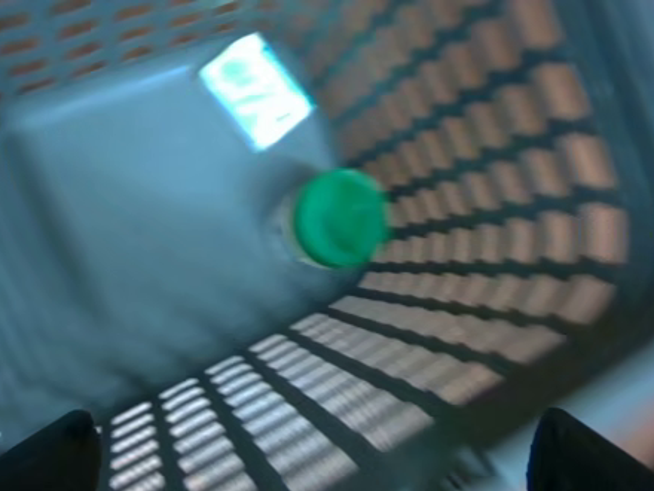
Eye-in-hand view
Of the jar lid @ (342, 228) and the white barcode label @ (245, 79), nearest the camera position is the jar lid.
In reality, the white barcode label @ (245, 79) is 3 inches wide.
